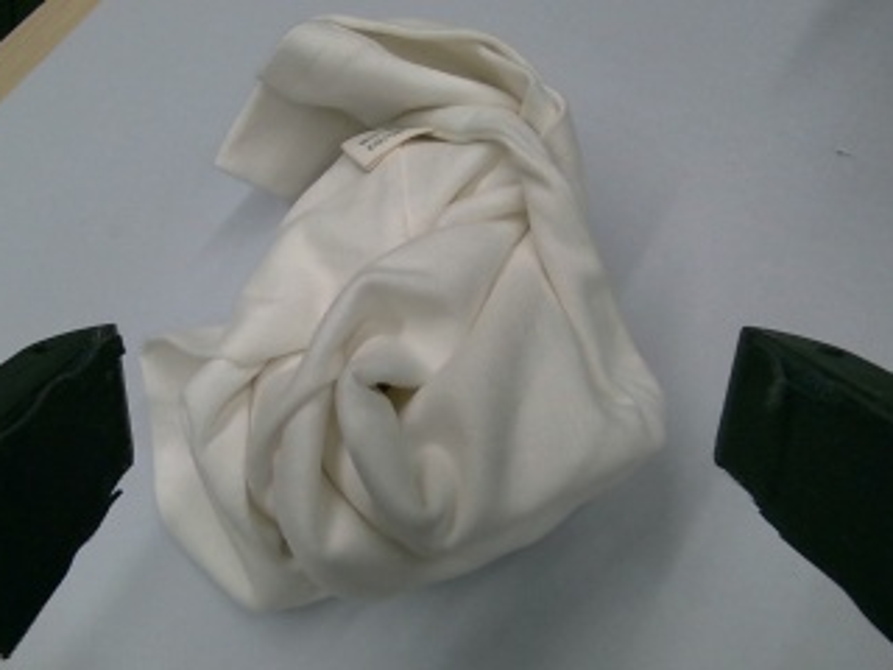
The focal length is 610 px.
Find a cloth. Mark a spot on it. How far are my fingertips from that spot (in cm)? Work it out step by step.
Where the fingertips would meet: at (431, 346), depth ≈ 11.2 cm
Cloth: at (414, 336), depth ≈ 13.5 cm
Ahead = object depth − fingertip depth = 13.5 − 11.2 = 2.3 cm
Right of the fingertips ≈ -0.2 cm
Down from the fingertips ≈ -0.2 cm
Distance = √(ahead² + right² + down²) = √(2.3² + (-0.2)² + (-0.2)²) = 2.3 cm
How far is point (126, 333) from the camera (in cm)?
23.2
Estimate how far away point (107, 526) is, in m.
0.20
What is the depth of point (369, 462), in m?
0.12
